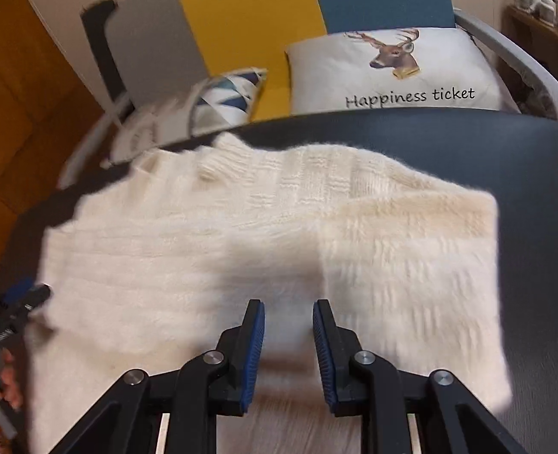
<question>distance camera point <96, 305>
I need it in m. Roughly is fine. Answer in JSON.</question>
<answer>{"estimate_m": 0.19}</answer>
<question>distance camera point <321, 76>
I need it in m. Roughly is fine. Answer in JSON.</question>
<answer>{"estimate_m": 0.49}</answer>
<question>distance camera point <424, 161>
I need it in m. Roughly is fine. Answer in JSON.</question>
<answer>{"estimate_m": 0.19}</answer>
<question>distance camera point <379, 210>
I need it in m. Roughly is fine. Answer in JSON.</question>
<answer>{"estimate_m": 0.16}</answer>
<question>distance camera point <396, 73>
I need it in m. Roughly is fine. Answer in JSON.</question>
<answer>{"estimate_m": 0.42}</answer>
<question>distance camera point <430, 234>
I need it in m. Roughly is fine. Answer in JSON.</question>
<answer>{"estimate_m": 0.15}</answer>
